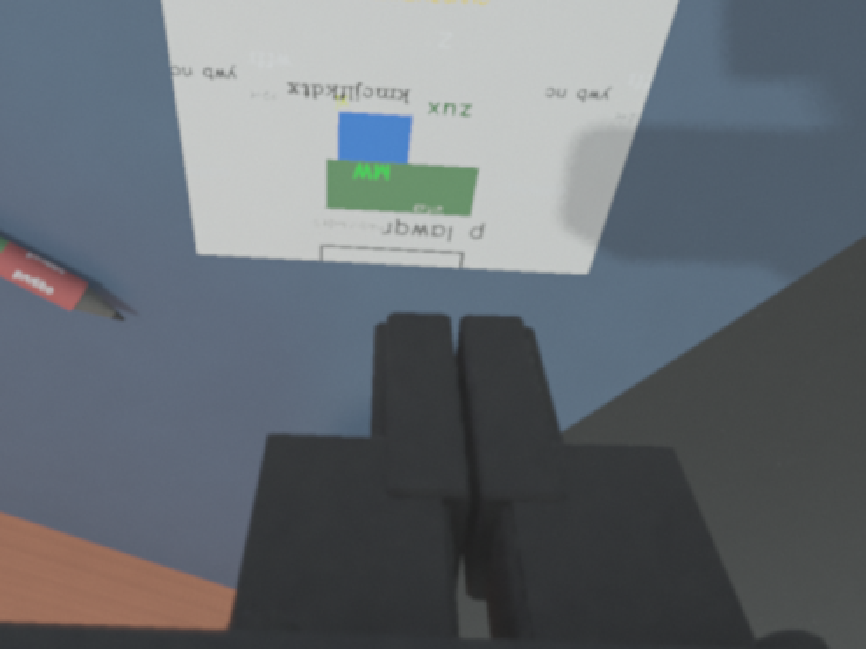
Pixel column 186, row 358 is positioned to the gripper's left.
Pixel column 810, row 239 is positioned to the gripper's right.
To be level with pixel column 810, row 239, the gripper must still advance 23 centimeters.
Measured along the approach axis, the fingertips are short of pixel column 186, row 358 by 24 centimeters.
